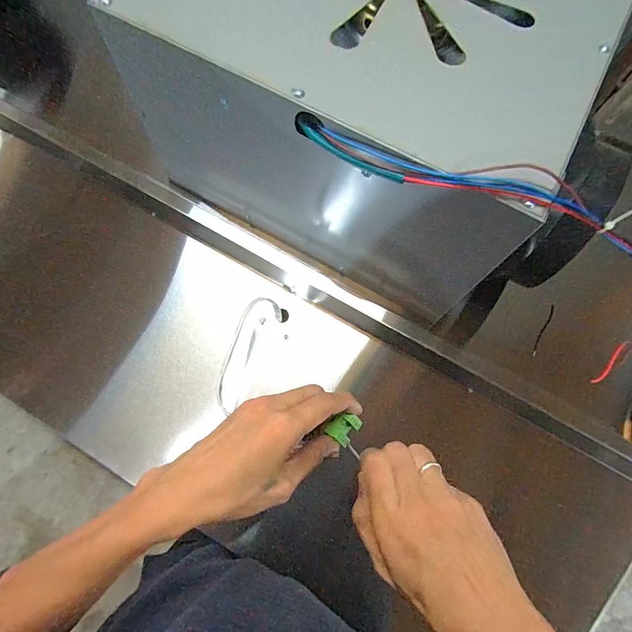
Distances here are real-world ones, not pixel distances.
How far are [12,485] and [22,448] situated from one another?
117 mm

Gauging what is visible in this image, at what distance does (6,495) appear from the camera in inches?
49.48

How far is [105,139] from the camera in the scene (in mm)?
954

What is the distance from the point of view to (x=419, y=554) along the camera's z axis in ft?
0.790

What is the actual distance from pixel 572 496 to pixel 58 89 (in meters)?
1.230

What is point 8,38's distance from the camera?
2.326ft

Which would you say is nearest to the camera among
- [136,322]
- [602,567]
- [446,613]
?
[446,613]

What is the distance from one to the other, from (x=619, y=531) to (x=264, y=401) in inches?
18.88

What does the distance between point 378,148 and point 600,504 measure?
0.513 meters

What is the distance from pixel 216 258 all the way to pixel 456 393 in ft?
1.312

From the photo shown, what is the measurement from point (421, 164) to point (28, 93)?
0.942 metres

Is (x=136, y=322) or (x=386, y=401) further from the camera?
(x=136, y=322)

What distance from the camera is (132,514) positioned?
0.246m

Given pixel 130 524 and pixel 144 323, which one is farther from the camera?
pixel 144 323

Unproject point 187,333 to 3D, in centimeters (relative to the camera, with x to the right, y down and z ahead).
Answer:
(-18.1, 2.4, 51.7)

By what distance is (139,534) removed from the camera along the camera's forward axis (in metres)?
0.241

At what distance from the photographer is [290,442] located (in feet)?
0.881

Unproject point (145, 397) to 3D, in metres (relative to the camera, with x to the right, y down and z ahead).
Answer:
(-0.238, 0.114, 0.513)

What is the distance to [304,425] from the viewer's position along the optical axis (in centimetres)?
27.4

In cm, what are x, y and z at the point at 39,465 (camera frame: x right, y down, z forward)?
(-97.1, 52.5, 128.9)

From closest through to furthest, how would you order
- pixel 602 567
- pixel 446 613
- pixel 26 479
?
pixel 446 613
pixel 602 567
pixel 26 479

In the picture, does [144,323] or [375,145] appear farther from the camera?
[144,323]

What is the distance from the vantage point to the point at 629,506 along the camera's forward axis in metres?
0.443
